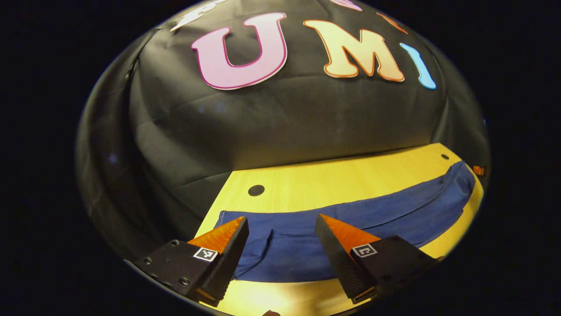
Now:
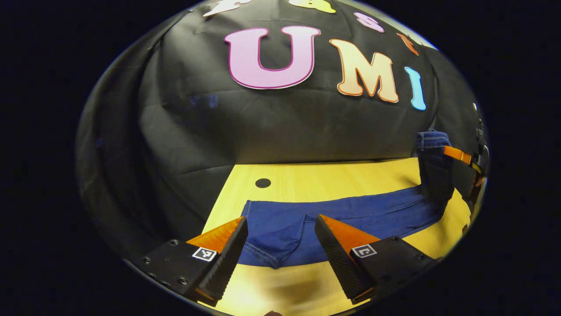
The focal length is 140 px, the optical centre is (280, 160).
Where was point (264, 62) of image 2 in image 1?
[233, 59]
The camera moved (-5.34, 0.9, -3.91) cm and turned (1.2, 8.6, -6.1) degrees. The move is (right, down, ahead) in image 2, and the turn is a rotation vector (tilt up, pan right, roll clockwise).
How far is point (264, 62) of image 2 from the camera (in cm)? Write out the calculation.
Same point in image 1: (233, 59)
Lens distortion: too large to triangulate
Depth by eye ≈ 19.8 cm
